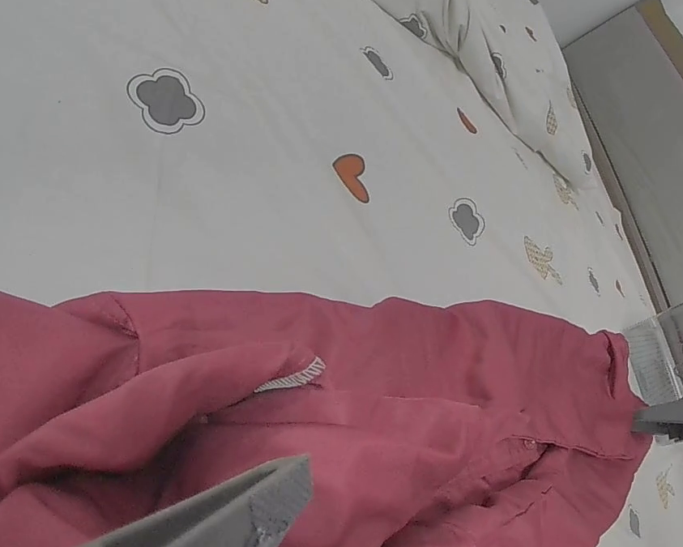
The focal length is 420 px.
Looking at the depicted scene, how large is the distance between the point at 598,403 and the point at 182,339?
0.38 meters

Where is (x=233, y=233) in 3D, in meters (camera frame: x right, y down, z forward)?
(-0.061, -0.021, 0.243)

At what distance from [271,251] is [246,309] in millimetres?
53

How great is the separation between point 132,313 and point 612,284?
740 mm

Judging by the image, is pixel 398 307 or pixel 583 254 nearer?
pixel 398 307

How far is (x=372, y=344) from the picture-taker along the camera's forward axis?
0.24 metres

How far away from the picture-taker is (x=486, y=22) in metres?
0.52

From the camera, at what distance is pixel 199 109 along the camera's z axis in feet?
0.85

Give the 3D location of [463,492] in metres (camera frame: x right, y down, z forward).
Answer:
(0.066, 0.134, 0.233)

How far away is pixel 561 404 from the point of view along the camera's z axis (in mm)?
326

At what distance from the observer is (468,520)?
7.82 inches

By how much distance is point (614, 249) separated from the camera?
0.75 meters

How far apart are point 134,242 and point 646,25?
1.45 metres

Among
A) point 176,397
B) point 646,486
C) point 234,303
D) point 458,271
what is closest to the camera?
point 176,397

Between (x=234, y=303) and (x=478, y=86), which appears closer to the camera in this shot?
(x=234, y=303)

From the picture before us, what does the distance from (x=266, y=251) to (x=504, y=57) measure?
50.5 cm

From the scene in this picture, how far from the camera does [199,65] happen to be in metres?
0.27

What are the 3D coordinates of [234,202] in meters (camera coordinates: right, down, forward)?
(-0.063, -0.040, 0.252)

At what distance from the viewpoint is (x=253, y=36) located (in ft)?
1.03

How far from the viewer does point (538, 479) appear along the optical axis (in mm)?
268

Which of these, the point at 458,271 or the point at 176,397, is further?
the point at 458,271

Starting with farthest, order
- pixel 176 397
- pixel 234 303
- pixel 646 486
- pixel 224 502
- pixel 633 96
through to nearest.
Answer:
pixel 633 96
pixel 646 486
pixel 234 303
pixel 176 397
pixel 224 502

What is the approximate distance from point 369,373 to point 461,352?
0.274ft
